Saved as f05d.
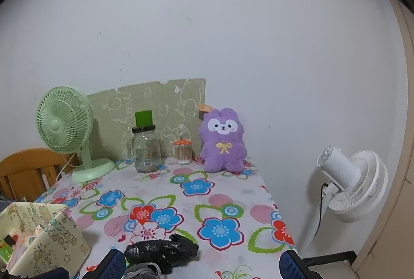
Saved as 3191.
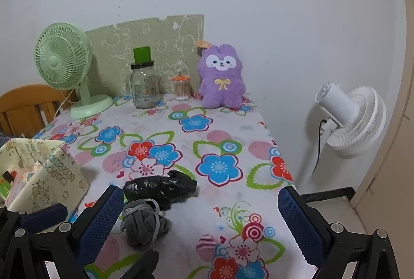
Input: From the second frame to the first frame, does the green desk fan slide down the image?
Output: yes
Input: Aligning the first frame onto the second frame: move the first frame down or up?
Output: up
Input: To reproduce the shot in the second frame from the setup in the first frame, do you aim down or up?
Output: down
